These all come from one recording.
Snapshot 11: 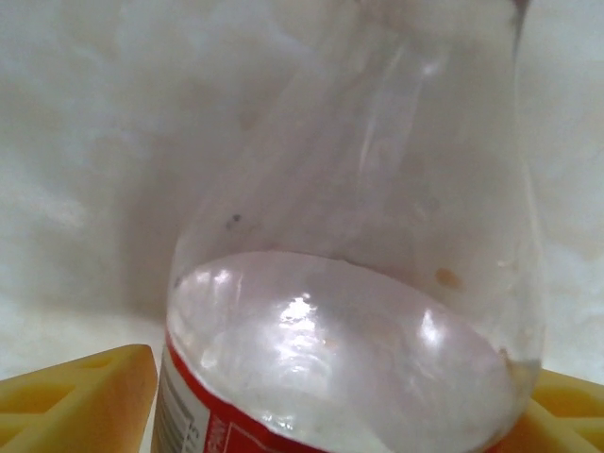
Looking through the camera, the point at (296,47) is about 3.4 inches away.
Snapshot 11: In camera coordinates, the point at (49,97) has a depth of 3.6 inches.
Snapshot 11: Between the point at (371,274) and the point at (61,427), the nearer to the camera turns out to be the point at (61,427).
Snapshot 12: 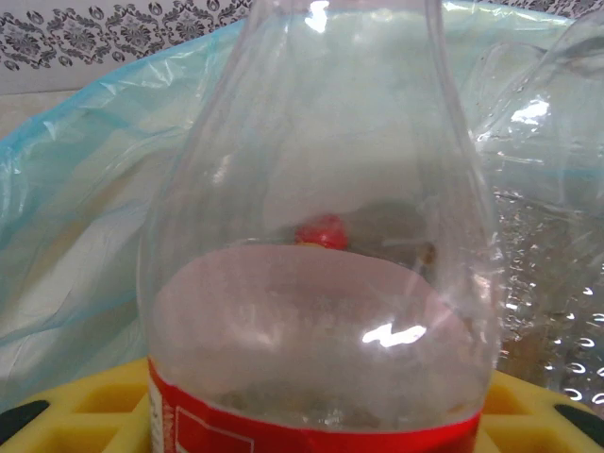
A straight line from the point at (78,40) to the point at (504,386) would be 19.4 inches long.
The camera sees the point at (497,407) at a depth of 2.7 inches.
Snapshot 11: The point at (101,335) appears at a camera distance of 4.4 inches.
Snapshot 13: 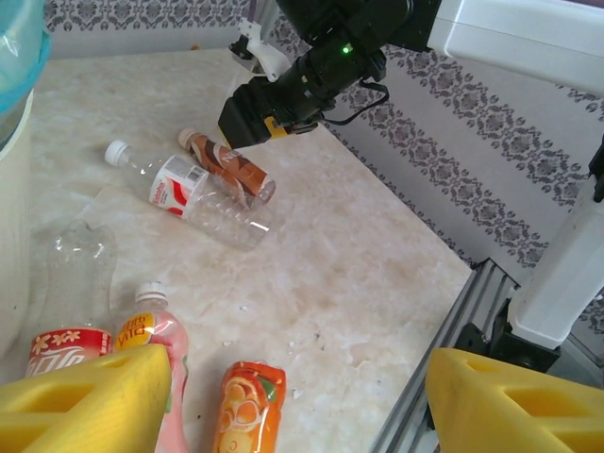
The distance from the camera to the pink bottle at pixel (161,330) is 13.1 inches.
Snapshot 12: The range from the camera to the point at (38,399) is 2.5 inches.
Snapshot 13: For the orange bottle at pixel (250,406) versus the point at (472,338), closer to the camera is the orange bottle at pixel (250,406).
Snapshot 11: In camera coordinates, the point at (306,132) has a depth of 3.6 inches.
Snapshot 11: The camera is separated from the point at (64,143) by 3.8 inches.
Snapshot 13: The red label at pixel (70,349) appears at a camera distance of 11.6 inches.
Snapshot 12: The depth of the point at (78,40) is 15.8 inches.
